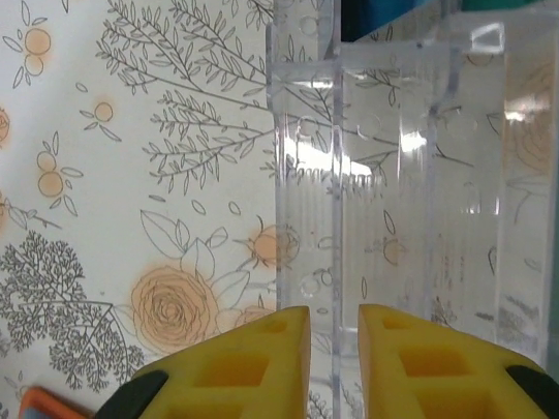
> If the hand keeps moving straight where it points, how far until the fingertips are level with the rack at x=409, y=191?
~6.1 cm
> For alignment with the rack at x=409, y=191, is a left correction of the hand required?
no
